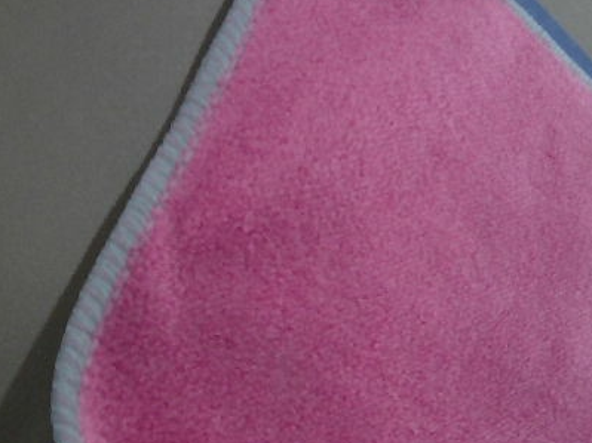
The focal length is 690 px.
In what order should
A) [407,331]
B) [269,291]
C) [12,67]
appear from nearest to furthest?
1. [12,67]
2. [269,291]
3. [407,331]

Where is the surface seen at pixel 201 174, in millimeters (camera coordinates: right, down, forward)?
(-24, -12, 174)

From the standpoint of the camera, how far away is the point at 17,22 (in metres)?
0.158

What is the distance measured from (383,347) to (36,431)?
0.096 metres

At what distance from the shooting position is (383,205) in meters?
0.202

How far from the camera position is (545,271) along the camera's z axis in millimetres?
233

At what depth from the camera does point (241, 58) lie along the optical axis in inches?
7.31

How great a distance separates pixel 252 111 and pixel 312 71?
2.3cm

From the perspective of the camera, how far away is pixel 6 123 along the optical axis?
153 mm

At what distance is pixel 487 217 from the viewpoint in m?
0.222

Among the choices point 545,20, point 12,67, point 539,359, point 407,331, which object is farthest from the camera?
point 545,20

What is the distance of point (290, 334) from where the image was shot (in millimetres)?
180

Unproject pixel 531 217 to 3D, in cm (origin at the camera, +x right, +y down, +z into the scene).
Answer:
(7.8, -0.1, 23.3)

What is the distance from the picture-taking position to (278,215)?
0.182 m

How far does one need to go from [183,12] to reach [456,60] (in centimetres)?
9.1

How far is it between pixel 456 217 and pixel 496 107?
43mm

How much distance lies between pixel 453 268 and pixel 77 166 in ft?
0.377

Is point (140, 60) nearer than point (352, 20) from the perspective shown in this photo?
Yes

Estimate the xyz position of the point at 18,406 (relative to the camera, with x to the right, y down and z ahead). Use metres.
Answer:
(-0.060, 0.040, 0.144)

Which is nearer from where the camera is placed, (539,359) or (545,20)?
(539,359)

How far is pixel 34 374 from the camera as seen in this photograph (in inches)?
5.79

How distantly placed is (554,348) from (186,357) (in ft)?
0.428

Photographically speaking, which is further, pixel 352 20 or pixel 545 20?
pixel 545 20
